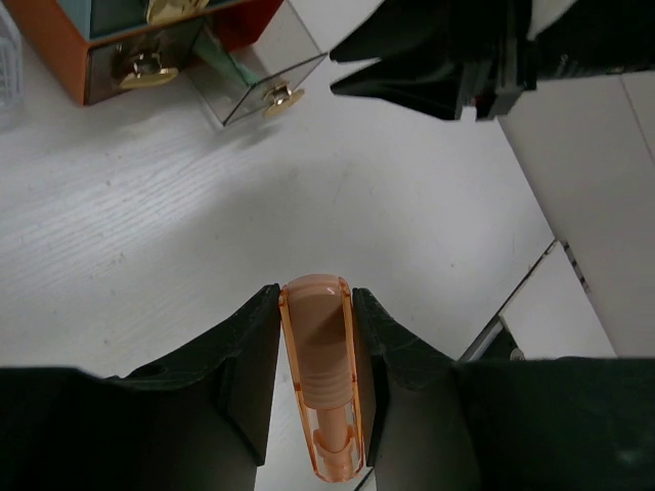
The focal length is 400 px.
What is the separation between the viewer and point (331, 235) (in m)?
0.370

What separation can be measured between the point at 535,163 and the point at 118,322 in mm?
550

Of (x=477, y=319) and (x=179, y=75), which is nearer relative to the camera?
(x=179, y=75)

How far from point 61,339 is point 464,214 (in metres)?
0.415

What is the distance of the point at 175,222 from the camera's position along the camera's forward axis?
0.296m

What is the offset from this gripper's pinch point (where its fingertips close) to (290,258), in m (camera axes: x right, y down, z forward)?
(-0.029, -0.010, 0.194)

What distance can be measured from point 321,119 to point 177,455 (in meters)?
0.369

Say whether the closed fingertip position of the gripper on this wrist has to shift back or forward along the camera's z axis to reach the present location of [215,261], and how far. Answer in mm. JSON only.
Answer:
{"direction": "forward", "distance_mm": 158}

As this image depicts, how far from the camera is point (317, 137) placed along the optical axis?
1.254 ft

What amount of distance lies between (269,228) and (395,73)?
0.173 metres

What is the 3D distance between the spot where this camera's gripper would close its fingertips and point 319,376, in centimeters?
3.1

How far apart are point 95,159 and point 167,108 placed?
0.222ft

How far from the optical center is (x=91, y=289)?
10.19 inches

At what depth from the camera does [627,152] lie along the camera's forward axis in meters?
0.482

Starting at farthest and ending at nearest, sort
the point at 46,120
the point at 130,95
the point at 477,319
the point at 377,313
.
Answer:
the point at 477,319 → the point at 130,95 → the point at 46,120 → the point at 377,313

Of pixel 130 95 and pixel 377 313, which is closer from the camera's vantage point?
pixel 377 313

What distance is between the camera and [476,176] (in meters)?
0.506

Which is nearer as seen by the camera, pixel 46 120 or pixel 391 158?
pixel 46 120

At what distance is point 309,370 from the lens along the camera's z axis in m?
0.149

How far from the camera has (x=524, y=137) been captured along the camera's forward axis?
553 mm

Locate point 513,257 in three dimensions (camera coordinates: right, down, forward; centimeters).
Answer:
(23.8, 0.8, 52.0)

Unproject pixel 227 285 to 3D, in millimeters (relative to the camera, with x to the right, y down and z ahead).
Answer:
(-79, 27, 309)

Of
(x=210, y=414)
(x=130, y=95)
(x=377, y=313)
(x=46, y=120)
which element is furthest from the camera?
(x=130, y=95)

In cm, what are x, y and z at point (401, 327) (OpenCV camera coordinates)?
(1.8, 1.9, 10.0)

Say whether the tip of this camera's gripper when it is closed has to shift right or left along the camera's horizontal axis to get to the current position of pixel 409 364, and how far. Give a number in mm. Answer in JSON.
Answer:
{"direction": "right", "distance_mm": 21}

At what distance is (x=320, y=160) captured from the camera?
0.379m

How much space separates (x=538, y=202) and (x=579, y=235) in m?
0.074
